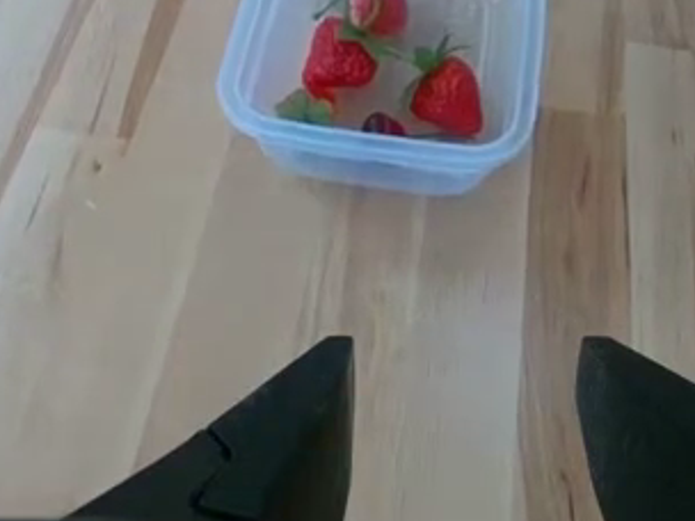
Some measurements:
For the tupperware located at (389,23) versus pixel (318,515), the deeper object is the tupperware located at (389,23).
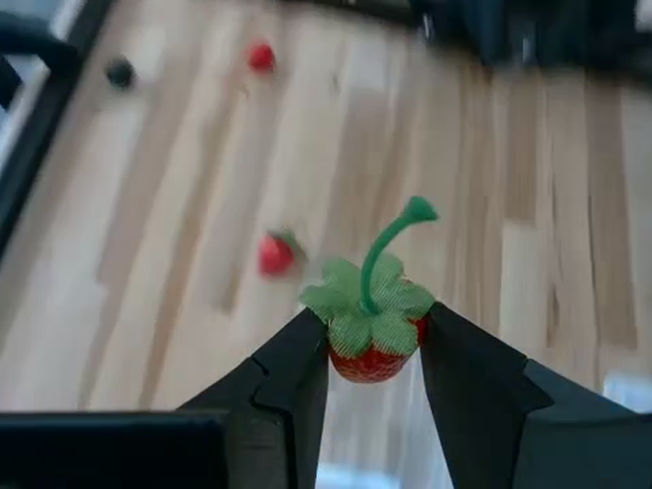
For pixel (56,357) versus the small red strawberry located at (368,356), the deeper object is pixel (56,357).
